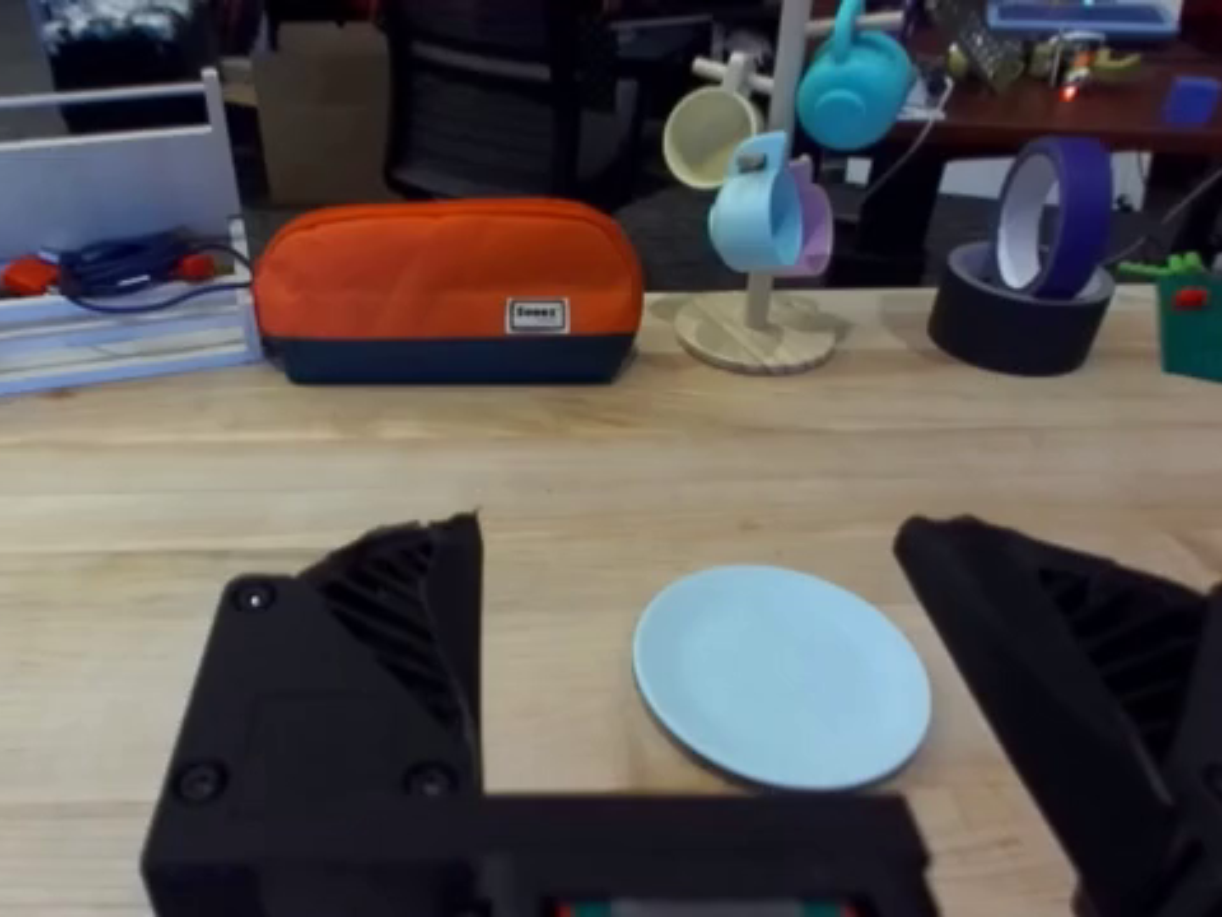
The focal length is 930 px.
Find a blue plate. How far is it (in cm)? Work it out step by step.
Pixel: (780, 673)
Opposite edges: (636, 641), (927, 714)
Size in the image = √((927 − 636)² + (714 − 641)²) = 300 px
True size ≈ 11.2 cm
Depth = focal length × true size / size in the image = 930 × 11.2 / 300 = 34.7 cm
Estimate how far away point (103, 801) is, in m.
0.335
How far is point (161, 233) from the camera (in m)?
0.631
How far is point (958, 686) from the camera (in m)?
0.371
